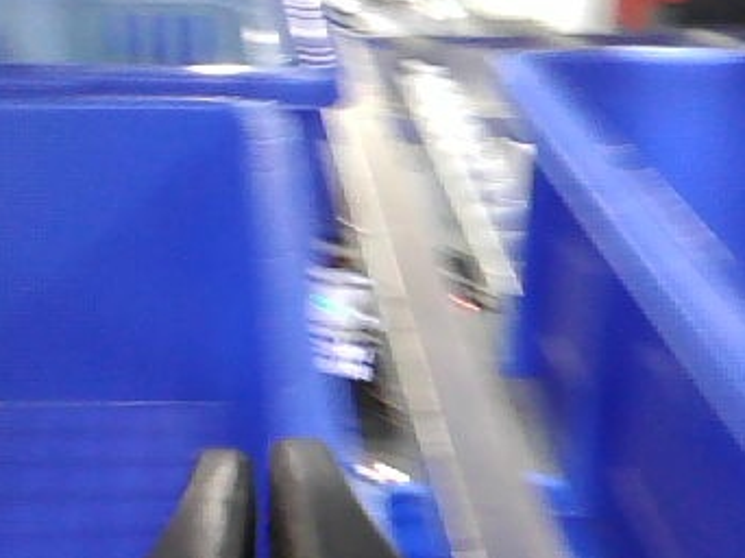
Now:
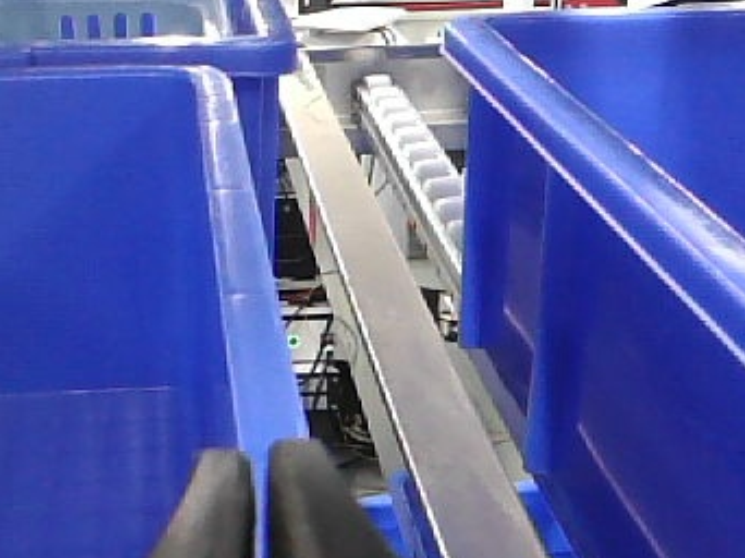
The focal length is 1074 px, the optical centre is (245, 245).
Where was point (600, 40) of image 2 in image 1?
[654, 80]
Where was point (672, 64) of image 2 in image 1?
[725, 106]
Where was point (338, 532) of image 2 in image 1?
on the gripper
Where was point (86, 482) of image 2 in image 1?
[126, 500]
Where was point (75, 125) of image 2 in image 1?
[128, 151]
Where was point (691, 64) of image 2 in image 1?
out of view
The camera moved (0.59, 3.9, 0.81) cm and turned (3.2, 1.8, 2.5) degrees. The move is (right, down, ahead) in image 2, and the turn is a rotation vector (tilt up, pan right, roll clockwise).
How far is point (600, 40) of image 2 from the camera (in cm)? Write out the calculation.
Match in image 1: (654, 80)
Lens distortion: small
Without the rotation = (654, 80) rotated by (-3.2, -1.8, -2.5) degrees = (607, 126)
Parallax in y = 126 - 40 = 86 px
Pixels from centre = 126 - 245 = -119 px
Depth = (focal length · move down - pixels from centre · move ahead) / parallax = (1074 · 3.9 - (-119) · 0.81) / 86 = (4188.6 - (-96.39)) / 86 = 4284.99 / 86 = 49.8 cm
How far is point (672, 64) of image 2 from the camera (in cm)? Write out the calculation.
Match in image 1: (725, 106)
Lens distortion: small
Without the rotation = (725, 106) rotated by (-3.2, -1.8, -2.5) degrees = (677, 148)
Parallax in y = 148 - 64 = 84 px
Pixels from centre = 148 - 245 = -97 px
Depth = (focal length · move down - pixels from centre · move ahead) / parallax = (1074 · 3.9 - (-97) · 0.81) / 84 = (4188.6 - (-78.57)) / 84 = 4267.17 / 84 = 50.8 cm
